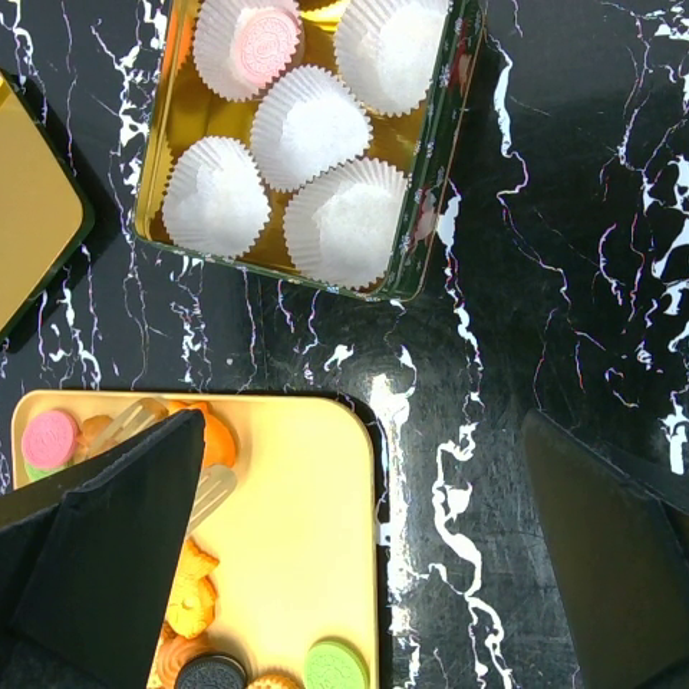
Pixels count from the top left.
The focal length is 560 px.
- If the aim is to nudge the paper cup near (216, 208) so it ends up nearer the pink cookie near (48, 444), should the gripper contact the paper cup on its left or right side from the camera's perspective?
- Right
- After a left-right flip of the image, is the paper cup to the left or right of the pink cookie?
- Left
